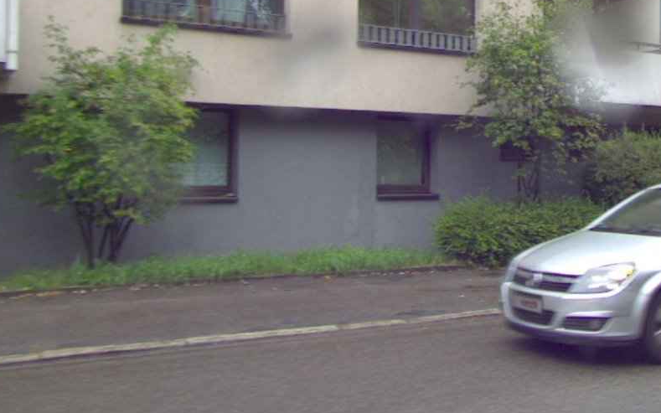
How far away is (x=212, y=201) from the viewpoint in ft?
41.3

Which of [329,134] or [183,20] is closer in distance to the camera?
[183,20]

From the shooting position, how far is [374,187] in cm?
1391

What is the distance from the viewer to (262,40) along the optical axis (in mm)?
12290

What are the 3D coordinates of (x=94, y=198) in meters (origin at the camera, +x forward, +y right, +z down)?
(10.82, -2.85, -0.12)

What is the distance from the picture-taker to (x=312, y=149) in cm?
1316

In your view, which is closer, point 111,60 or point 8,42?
point 8,42

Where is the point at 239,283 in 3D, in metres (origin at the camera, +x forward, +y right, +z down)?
(10.46, -1.06, 0.89)

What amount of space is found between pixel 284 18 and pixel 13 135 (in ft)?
13.1

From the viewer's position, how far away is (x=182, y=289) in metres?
10.2

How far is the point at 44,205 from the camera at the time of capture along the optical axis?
11.6 meters

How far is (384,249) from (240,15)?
407 cm

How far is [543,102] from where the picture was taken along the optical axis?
13.2 meters

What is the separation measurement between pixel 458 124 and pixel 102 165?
6.23 metres

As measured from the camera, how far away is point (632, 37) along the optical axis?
14170mm

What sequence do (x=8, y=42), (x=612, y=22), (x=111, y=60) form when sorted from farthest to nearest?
(x=612, y=22), (x=111, y=60), (x=8, y=42)

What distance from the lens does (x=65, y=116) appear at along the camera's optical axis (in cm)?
1003

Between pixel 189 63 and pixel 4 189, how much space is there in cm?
280

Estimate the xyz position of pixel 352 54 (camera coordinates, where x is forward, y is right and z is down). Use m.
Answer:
(12.92, 0.36, -2.28)

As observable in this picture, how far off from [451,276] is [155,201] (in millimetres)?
3945

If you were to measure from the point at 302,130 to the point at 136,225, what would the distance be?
2780 mm

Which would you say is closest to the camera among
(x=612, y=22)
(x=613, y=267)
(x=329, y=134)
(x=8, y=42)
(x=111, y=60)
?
(x=613, y=267)

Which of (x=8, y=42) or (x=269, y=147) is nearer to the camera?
(x=8, y=42)
